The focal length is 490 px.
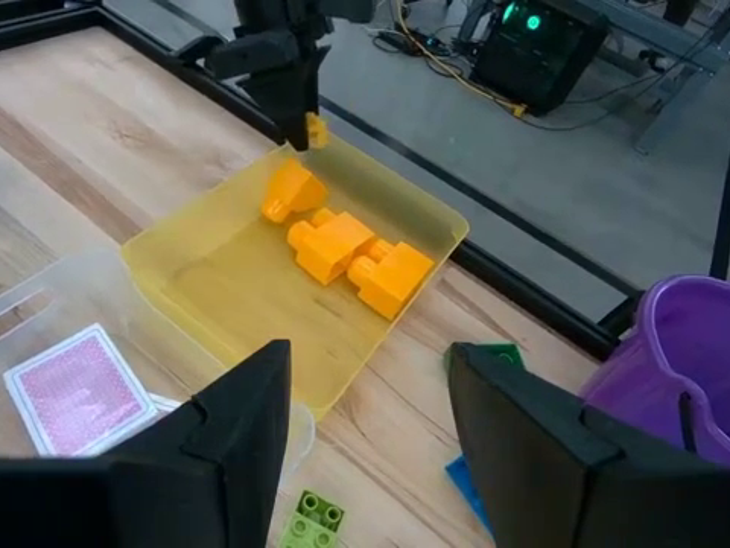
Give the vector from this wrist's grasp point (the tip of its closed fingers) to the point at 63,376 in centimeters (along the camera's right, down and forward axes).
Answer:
(-19.7, 4.8, 19.4)

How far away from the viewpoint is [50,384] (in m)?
0.299

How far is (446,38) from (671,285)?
3085 mm

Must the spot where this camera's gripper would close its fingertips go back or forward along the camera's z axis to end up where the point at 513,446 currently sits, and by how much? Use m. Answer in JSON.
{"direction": "back", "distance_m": 0.031}

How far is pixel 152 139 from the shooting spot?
20.16 inches

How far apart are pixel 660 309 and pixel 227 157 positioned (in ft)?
1.403

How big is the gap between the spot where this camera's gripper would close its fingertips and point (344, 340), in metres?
0.317

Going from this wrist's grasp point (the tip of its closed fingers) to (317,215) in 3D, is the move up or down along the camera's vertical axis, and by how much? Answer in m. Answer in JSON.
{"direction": "up", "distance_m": 0.075}

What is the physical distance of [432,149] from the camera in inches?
89.93

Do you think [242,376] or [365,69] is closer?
[242,376]

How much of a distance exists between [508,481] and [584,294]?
200.4 cm

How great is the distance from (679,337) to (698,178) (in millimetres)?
2923

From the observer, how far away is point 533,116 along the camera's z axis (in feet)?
9.101

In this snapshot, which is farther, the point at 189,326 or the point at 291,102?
the point at 291,102

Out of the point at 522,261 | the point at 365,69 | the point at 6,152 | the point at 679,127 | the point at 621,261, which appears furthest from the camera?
the point at 679,127

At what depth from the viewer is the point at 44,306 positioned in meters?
0.357

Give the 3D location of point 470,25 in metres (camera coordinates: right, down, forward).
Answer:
(0.609, -1.447, 2.924)

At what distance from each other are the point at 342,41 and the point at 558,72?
1156 millimetres

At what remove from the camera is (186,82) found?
0.594 meters

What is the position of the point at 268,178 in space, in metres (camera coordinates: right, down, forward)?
(-0.092, -0.090, 0.465)

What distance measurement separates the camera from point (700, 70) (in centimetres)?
259.4

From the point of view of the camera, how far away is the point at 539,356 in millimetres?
475

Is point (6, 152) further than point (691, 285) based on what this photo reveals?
Yes

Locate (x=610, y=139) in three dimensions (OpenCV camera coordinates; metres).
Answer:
(1.359, -0.748, 2.852)

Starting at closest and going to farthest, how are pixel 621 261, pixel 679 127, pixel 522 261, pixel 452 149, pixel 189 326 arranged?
1. pixel 189 326
2. pixel 522 261
3. pixel 621 261
4. pixel 452 149
5. pixel 679 127

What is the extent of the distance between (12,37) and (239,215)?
375 millimetres

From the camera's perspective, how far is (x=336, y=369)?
1.326 feet
